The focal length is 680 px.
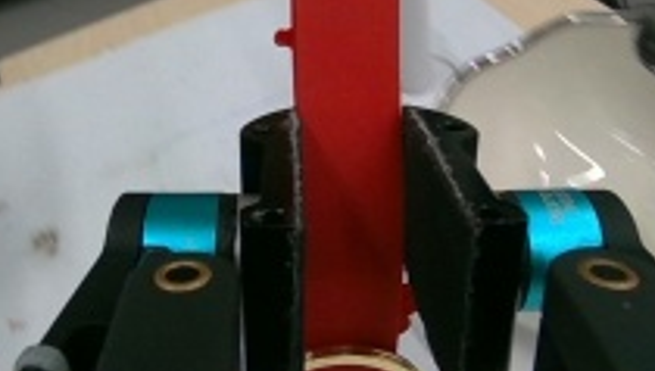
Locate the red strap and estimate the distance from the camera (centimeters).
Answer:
(344, 63), 10.5 centimeters

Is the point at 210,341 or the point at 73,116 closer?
the point at 210,341

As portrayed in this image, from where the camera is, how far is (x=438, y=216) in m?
0.09

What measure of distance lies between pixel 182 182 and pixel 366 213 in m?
0.31

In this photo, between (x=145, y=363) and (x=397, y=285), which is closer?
(x=145, y=363)

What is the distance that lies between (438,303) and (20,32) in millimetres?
1899

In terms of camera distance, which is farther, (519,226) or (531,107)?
(531,107)

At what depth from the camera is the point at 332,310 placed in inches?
4.51

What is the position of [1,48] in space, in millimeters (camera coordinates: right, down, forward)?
(-854, -359, 1700)

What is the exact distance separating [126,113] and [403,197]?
388 mm

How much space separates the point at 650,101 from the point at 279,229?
258 millimetres

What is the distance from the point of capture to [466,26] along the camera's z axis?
46.9 cm

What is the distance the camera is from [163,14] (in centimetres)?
57.7

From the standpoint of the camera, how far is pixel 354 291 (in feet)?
0.37

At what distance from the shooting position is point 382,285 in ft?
0.38

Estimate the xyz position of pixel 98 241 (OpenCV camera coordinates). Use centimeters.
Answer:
(-13.3, 3.2, 38.7)

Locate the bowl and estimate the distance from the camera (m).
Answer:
(634, 129), 0.304 m

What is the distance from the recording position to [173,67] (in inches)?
19.41

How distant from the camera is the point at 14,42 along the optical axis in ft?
5.63
